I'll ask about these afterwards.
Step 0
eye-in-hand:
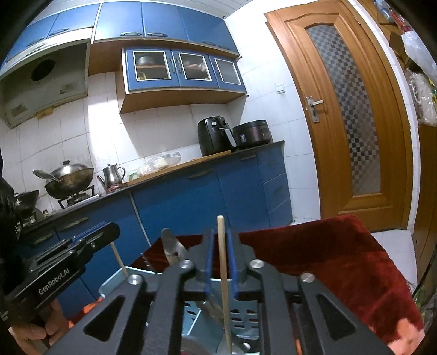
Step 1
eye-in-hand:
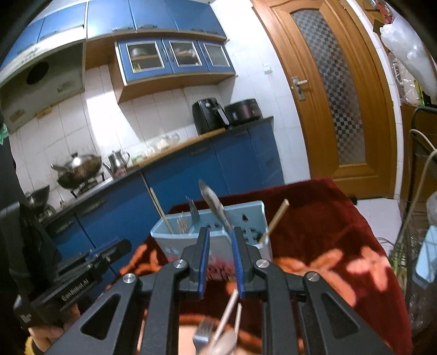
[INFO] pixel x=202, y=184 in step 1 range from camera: 27 centimeters
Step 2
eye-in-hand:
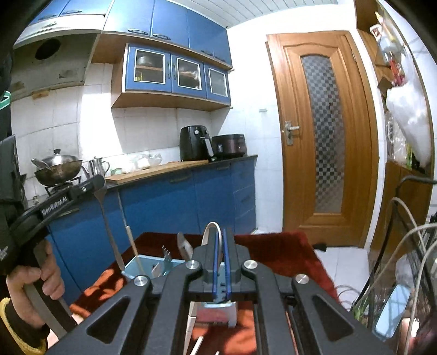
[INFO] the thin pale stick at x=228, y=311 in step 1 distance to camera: 19 centimeters
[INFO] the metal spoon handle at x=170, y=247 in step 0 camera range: 14 centimeters
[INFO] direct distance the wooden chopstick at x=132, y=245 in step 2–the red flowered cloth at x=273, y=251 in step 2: 35 centimeters
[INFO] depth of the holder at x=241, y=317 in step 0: 14 centimeters
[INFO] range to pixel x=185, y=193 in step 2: 98 centimeters
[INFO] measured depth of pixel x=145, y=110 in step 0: 111 centimeters
